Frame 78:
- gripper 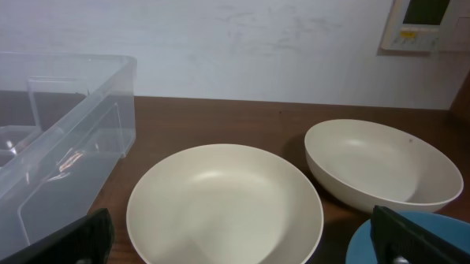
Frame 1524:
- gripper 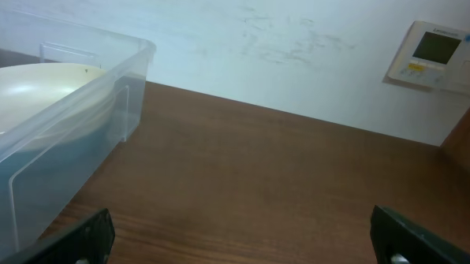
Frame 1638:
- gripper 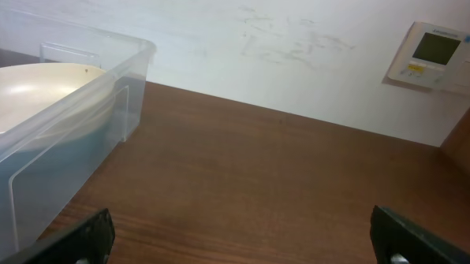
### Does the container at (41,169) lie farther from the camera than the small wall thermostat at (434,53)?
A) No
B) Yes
A

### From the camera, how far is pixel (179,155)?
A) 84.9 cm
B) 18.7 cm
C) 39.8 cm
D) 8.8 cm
C

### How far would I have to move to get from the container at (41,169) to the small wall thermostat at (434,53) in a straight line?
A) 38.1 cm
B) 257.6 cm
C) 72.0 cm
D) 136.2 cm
C

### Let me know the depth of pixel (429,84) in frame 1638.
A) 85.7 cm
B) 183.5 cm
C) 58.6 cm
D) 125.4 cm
C

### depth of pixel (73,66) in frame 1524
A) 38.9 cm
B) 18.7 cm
A

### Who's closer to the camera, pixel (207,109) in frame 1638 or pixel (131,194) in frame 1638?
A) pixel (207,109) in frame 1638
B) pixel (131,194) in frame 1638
B

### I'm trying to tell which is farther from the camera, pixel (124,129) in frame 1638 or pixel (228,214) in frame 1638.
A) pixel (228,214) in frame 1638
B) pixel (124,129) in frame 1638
B

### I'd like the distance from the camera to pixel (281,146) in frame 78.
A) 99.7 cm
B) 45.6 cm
B

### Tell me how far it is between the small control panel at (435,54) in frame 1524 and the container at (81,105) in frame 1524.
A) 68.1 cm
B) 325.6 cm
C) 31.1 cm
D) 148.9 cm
A

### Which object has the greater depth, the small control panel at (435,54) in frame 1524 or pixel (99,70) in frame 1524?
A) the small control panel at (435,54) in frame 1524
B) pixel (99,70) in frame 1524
A

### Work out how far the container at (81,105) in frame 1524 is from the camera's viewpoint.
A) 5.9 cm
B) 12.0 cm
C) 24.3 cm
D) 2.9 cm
C

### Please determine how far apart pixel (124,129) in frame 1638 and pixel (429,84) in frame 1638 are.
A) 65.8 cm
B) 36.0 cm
A

